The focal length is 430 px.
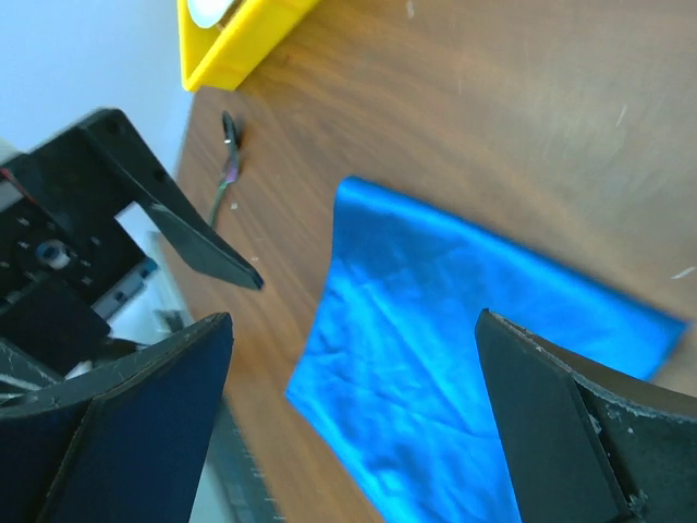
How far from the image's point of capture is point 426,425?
0.313 metres

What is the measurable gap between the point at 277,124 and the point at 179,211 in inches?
11.03

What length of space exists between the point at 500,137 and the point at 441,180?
0.050 meters

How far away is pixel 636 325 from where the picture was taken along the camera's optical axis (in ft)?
0.660

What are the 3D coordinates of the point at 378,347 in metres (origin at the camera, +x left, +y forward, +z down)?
(-0.017, 0.349, 0.064)

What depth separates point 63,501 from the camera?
0.222 feet

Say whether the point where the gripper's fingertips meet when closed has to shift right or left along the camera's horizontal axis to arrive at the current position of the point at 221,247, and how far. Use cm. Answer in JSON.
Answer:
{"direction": "left", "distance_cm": 6.8}

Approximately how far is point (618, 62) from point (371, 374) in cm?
26.7

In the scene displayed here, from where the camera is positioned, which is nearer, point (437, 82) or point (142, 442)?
point (142, 442)

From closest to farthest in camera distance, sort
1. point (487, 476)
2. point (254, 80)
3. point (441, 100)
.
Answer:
point (487, 476) < point (441, 100) < point (254, 80)

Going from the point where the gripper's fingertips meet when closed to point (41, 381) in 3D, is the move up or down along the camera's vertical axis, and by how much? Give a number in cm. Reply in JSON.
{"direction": "down", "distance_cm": 2.9}

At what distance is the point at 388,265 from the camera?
0.340 metres

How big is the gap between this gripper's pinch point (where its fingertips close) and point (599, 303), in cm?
14.1

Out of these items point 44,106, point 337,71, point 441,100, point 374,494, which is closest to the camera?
point 441,100

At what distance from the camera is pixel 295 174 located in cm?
44.4

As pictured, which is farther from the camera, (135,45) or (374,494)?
(135,45)

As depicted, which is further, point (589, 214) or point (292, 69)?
point (292, 69)

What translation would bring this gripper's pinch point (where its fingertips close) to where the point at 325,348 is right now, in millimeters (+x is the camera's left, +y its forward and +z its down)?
(29, 253, 57)

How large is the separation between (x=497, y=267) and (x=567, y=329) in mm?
56

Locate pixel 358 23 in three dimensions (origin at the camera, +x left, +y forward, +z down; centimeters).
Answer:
(-0.1, 36.2, -20.9)

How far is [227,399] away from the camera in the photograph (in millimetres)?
593

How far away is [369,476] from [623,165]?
0.975ft

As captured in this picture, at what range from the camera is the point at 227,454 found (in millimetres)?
588

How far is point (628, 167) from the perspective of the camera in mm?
211

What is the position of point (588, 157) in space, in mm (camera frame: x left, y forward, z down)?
(-123, 225, -59)

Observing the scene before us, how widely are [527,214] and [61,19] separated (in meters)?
0.621

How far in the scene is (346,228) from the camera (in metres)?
0.362
